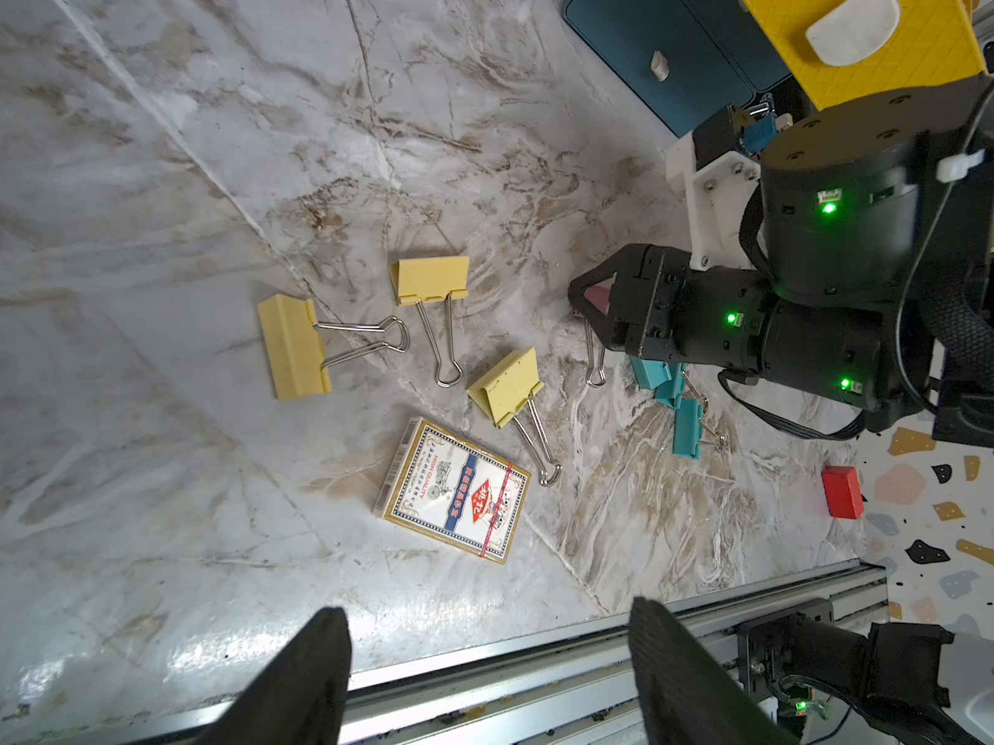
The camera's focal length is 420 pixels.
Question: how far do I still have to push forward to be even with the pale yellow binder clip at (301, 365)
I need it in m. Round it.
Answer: Approximately 0.14 m.

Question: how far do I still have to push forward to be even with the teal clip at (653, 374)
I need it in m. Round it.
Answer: Approximately 0.27 m.

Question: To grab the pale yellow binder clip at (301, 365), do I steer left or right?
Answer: Left.

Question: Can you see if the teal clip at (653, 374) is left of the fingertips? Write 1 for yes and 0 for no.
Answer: 0

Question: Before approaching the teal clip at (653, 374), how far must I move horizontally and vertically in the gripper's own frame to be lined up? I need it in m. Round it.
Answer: 0.14 m to the right, 0.07 m down.

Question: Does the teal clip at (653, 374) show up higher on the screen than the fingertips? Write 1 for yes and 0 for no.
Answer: 1.

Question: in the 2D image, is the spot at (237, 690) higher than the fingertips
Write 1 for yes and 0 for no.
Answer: 0.

